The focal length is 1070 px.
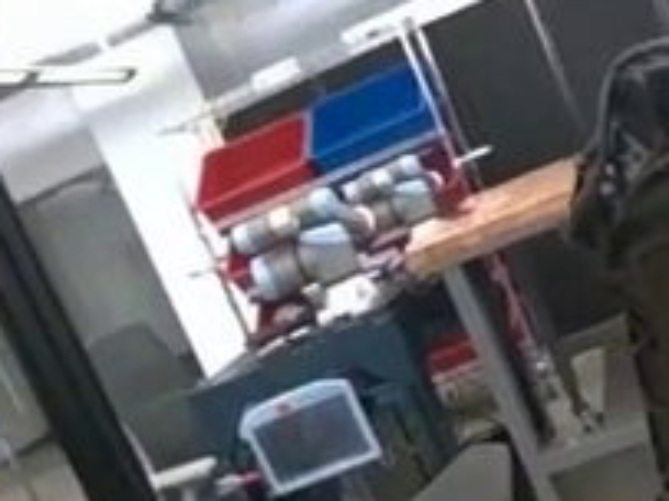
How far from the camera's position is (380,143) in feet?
12.101

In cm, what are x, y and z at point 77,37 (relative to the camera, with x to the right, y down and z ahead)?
(-118.0, -99.5, 529.0)

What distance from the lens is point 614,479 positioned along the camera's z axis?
3119 mm

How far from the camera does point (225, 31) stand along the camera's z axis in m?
5.232

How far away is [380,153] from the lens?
3686 millimetres

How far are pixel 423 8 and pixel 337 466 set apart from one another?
9.183 ft

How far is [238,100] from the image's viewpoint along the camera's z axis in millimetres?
5102

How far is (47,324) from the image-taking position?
770mm

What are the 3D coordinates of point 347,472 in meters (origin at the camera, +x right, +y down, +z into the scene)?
(0.040, 0.549, 2.629)

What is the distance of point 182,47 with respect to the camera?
17.301ft

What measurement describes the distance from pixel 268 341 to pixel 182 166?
8.386 feet

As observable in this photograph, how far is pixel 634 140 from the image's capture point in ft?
1.675

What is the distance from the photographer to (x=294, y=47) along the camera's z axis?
5141 millimetres

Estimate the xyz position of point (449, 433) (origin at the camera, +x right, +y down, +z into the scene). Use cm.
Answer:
(31.5, 48.9, 282.1)

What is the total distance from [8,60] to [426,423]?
3.284 m
